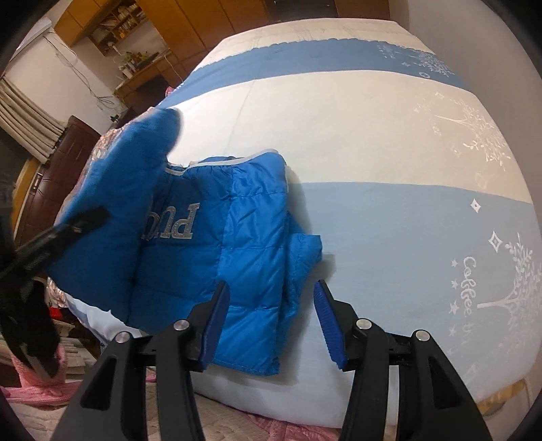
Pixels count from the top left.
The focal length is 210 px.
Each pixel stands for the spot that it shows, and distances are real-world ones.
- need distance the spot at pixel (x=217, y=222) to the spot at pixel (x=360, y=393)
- ~231mm
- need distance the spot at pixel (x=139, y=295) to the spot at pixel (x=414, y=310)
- ~361mm
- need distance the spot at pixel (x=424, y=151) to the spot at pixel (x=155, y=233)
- ~436mm
